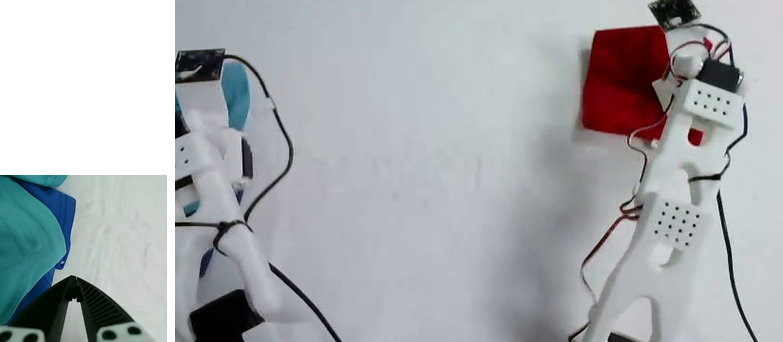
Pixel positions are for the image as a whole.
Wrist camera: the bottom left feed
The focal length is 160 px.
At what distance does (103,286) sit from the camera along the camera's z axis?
20.4 cm

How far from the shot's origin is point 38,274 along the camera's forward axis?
155 mm

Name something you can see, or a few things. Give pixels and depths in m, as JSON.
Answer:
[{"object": "blue shirt", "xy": [63, 213], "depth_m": 0.170}, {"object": "smooth teal shirt", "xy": [7, 244], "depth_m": 0.114}]

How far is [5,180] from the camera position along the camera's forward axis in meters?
0.141

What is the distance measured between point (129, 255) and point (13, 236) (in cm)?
13.4

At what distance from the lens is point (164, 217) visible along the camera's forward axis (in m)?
0.182

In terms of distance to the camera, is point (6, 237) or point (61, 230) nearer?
point (6, 237)

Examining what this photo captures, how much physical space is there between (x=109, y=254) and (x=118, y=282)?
0.038 meters

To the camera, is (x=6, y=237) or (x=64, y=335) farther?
(x=64, y=335)

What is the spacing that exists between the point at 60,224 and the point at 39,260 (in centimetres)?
4.7

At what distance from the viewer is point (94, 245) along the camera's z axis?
0.641 ft

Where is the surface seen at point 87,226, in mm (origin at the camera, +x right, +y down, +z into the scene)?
(4, -38, 192)

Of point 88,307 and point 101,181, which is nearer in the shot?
point 88,307

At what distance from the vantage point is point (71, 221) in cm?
17.7

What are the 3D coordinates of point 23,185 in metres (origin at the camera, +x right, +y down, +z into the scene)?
(-0.057, -0.070, 0.152)

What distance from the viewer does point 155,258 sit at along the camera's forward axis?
19.2cm

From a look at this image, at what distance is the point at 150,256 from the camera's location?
0.192 metres

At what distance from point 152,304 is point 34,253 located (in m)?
0.160
